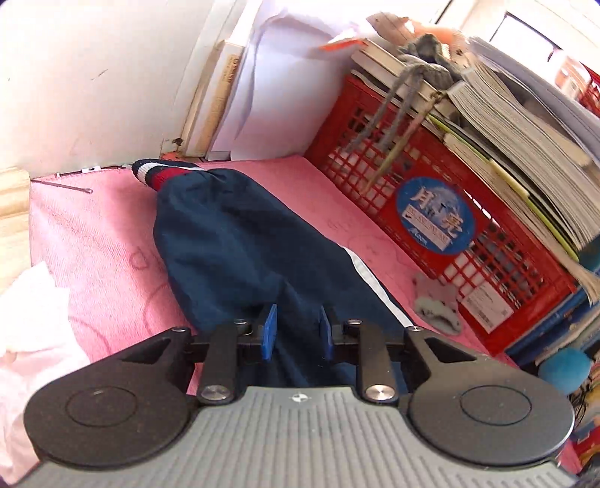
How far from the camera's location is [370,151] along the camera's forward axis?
0.315m

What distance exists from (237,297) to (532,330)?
349 millimetres

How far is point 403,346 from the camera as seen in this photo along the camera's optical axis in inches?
3.61

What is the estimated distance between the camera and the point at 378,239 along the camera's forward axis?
0.306 metres

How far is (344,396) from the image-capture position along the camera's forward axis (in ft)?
0.198

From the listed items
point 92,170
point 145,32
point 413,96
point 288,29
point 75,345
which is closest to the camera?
point 75,345

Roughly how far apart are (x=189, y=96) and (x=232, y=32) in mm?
70

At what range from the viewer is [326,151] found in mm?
356

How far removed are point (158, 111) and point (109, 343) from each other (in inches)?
7.43

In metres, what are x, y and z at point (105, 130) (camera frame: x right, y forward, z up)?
(-0.153, 0.170, 0.089)

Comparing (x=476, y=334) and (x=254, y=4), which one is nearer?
(x=254, y=4)

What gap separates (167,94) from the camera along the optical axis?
193mm

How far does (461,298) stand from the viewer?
0.288 metres

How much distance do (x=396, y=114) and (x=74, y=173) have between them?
0.313 meters

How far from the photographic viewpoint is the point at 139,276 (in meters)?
0.138

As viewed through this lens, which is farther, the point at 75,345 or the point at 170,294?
the point at 170,294

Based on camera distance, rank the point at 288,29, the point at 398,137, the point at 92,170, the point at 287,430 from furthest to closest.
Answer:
the point at 398,137, the point at 288,29, the point at 92,170, the point at 287,430

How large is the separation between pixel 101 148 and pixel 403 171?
0.310 metres

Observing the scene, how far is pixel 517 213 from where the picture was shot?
7.01 inches

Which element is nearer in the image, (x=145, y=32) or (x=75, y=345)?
(x=75, y=345)

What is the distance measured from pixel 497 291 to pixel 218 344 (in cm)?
30.9

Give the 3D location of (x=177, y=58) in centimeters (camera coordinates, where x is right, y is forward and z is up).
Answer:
(-9.6, 17.1, 14.7)

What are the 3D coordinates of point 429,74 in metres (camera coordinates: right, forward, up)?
(0.140, 0.236, 0.181)
